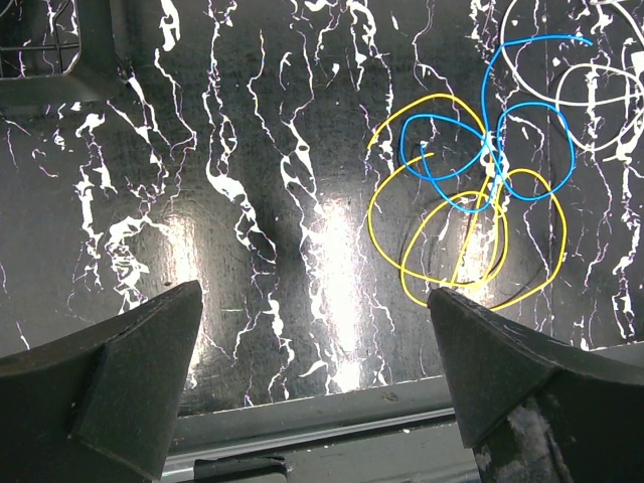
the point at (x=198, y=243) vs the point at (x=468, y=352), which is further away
The point at (x=198, y=243).

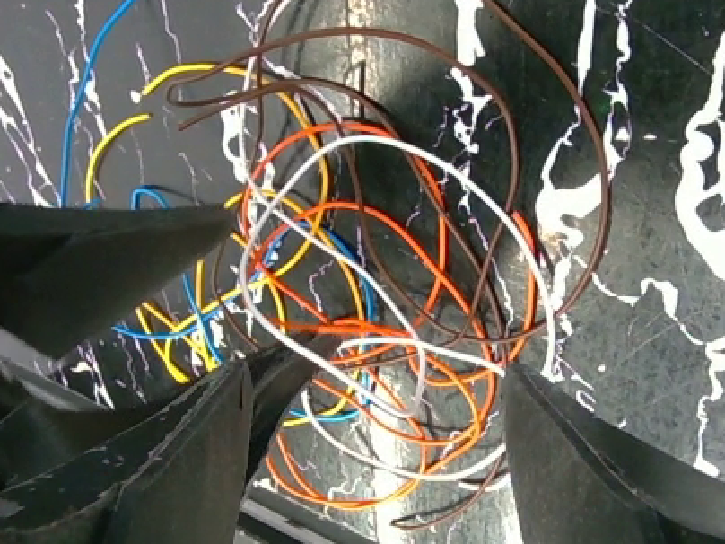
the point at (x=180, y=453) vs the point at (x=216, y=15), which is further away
The point at (x=216, y=15).

